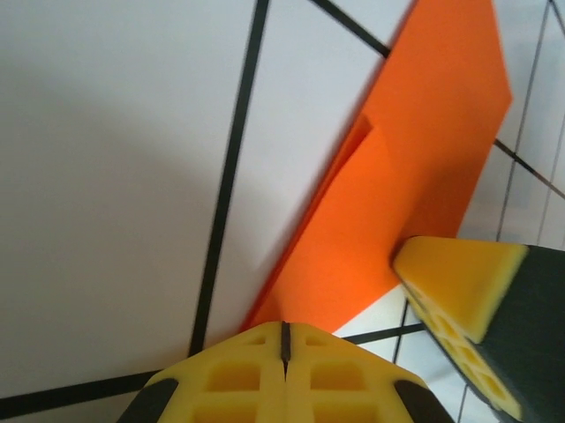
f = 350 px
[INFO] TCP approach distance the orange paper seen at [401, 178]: 5.4 cm.
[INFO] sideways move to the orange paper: 4.3 cm to the right.
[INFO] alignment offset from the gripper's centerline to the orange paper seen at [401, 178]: 4.3 cm to the right, 2.6 cm up.
